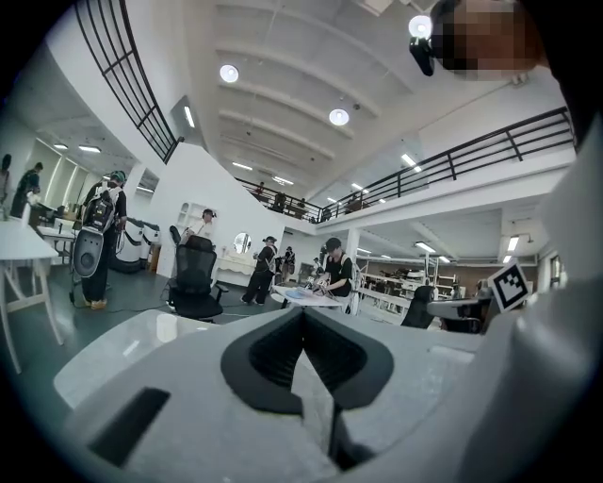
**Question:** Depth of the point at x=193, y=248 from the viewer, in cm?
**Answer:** 150.2 cm.

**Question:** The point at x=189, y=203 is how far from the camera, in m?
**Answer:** 3.088 m.

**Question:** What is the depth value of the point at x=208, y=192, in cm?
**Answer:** 333.8 cm.

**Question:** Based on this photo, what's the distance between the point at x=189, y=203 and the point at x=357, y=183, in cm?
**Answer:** 655.4 cm.

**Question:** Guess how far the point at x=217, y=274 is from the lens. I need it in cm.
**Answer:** 328.0 cm.

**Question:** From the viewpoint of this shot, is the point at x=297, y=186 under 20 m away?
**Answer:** Yep.

